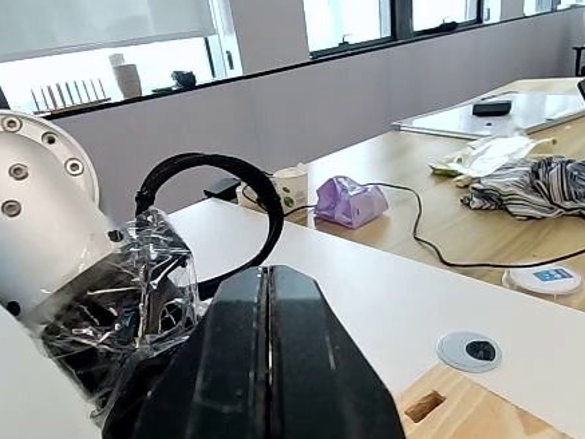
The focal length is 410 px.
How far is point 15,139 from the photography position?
160 millimetres

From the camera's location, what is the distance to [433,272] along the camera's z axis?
50.2cm

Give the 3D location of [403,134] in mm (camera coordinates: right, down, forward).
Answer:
(284, -216, 1104)

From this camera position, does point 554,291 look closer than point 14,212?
No

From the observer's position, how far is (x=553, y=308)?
1.357ft

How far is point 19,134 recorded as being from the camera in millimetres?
163

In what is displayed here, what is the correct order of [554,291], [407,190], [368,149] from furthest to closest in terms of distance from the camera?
[368,149] > [407,190] > [554,291]

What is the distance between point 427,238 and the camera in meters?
0.605

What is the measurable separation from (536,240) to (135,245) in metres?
0.541

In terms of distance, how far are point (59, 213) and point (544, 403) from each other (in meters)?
0.361

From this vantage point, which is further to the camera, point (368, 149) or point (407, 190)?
point (368, 149)

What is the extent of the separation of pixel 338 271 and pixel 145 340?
1.366ft

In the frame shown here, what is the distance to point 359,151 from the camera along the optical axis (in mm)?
1039

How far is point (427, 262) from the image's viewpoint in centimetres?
55.0

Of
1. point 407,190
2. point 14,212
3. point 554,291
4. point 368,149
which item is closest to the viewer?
point 14,212

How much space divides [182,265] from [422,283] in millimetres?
385

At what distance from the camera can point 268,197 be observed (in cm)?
20.2

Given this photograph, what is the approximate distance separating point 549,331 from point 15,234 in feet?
1.408

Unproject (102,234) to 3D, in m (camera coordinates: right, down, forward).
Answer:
(-0.075, 0.006, 0.156)

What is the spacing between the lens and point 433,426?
25.5 cm

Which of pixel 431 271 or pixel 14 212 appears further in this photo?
pixel 431 271

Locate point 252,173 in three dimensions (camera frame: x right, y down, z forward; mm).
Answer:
(-19, -21, 191)

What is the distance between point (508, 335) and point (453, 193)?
14.99 inches
